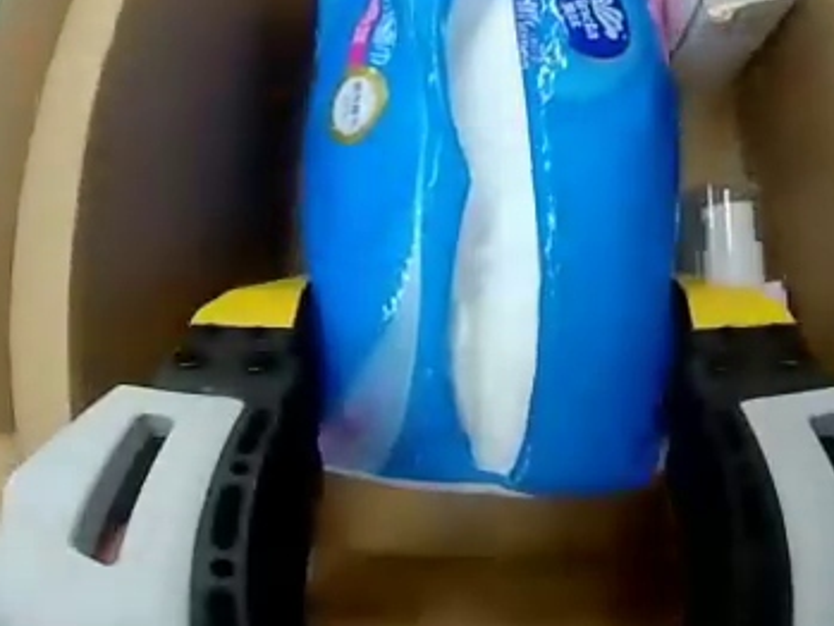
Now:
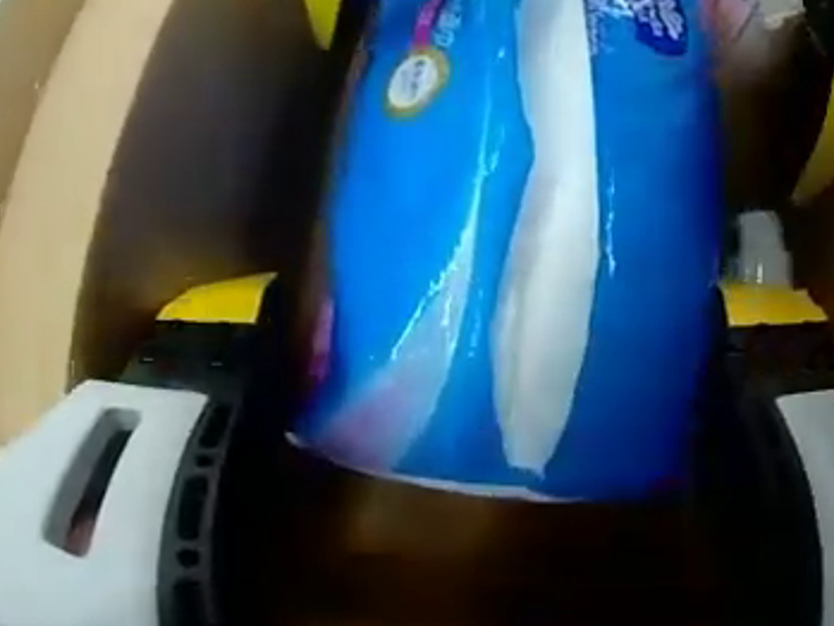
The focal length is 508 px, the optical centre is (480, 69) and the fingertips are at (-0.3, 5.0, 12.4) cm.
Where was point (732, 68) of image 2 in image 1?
[685, 58]
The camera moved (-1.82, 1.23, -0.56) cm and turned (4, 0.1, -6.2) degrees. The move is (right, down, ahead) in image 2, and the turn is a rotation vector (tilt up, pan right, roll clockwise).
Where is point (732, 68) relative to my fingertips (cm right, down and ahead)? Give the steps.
In image 1: (685, 58)
Lens distortion: too large to triangulate
Depth ≈ 12.9 cm
Right of the camera ≈ 7.0 cm
Down from the camera ≈ 0.0 cm
From the fingertips = (right, down, depth) - fingertips = (7.0, 0.0, 12.9) - (-0.3, 5.0, 12.4) = (7.3, -5.0, 0.5) cm
Between the fingers? no
